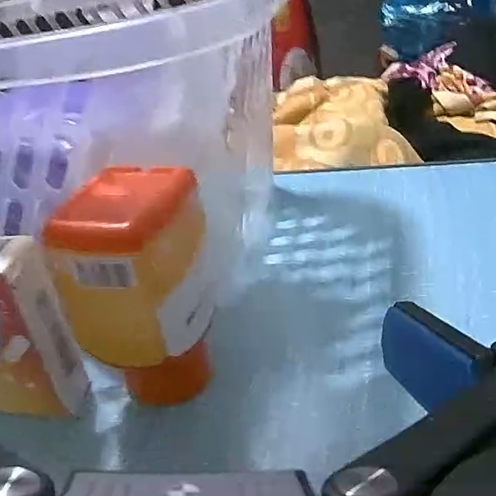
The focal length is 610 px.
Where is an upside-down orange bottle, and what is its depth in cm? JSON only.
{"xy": [143, 262], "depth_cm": 17.1}
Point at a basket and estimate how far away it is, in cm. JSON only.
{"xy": [37, 107], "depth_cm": 20.5}
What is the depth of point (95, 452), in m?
0.190
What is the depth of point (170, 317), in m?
0.182
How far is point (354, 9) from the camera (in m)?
2.470
